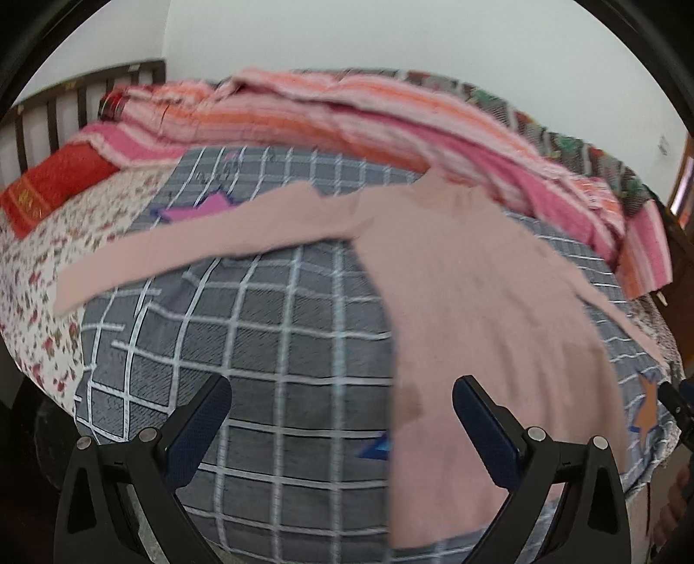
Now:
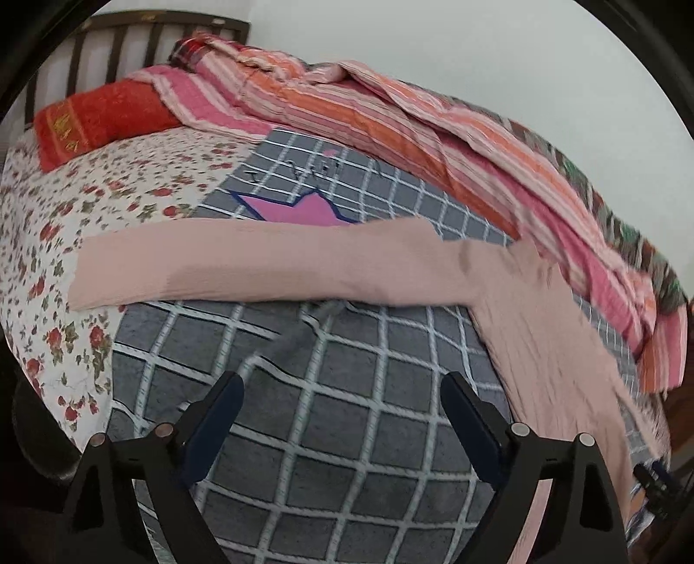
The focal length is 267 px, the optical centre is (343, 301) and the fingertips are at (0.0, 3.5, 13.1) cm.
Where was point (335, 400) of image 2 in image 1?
[203, 325]
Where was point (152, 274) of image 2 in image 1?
[101, 279]
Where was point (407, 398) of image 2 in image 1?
[261, 314]
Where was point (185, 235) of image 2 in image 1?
[119, 249]
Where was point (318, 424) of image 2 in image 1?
[191, 343]
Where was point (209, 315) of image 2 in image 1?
[132, 290]
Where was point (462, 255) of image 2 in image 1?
[352, 201]
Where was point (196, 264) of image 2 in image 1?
[125, 263]
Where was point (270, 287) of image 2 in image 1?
[167, 263]
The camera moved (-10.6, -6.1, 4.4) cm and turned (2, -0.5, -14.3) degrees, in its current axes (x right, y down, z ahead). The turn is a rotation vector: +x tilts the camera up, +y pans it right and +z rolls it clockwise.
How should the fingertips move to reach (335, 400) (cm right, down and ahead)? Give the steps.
Match in image 1: (203, 325)
Lens distortion: too large to triangulate
Estimated depth: about 14.9 cm
Right of the camera: about -0.4 cm
Down from the camera: about 5.8 cm
From the fingertips = (right, down, depth) - fingertips = (-0.4, 5.8, 14.9) - (0.0, 3.5, 13.1) = (-0.4, 2.3, 1.8) cm
Between the fingers? no
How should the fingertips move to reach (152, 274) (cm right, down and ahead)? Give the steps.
Match in image 1: (101, 279)
Lens distortion: too large to triangulate
Estimated depth: about 15.4 cm
Right of the camera: about -13.6 cm
Down from the camera: about -1.9 cm
From the fingertips = (right, down, depth) - fingertips = (-13.6, -1.9, 15.4) - (0.0, 3.5, 13.1) = (-13.6, -5.4, 2.3) cm
Between the fingers? no
